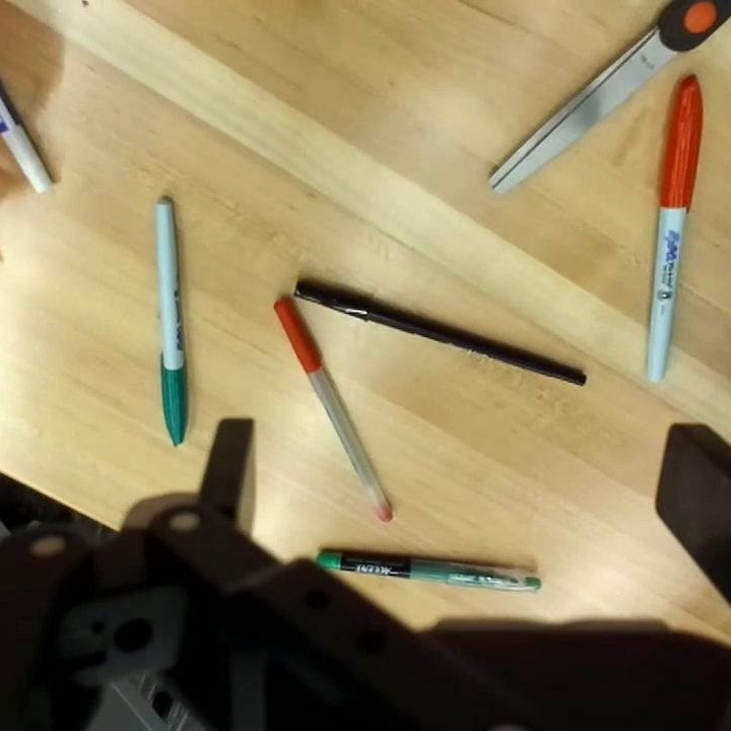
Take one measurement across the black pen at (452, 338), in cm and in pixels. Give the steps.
Real size ≈ 15.0 cm
Edge pixels: (296, 286), (584, 382)
Size in the image = √((584 − 296)² + (382 − 286)²) = 304 px
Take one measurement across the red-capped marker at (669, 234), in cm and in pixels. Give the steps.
Real size ≈ 13.8 cm
Edge pixels: (648, 377), (694, 76)
Size in the image = √((694 − 648)² + (377 − 76)²) = 304 px
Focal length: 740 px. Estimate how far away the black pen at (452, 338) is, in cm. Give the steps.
Distance = focal length × real size ÷ size in the image = 740 × 15.0 ÷ 304 = 36.5 cm
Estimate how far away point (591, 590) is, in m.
0.444
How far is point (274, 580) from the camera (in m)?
0.093
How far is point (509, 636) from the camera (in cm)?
9.4
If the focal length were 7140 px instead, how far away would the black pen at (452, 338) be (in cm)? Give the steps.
Distance = focal length × real size ÷ size in the image = 7140 × 15.0 ÷ 304 = 352.3 cm
